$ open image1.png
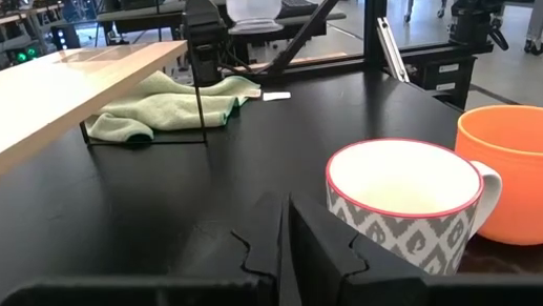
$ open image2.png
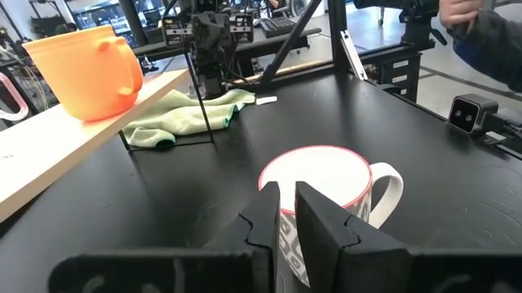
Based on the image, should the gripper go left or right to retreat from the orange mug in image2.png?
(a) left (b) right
(b)
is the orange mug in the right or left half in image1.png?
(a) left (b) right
(b)
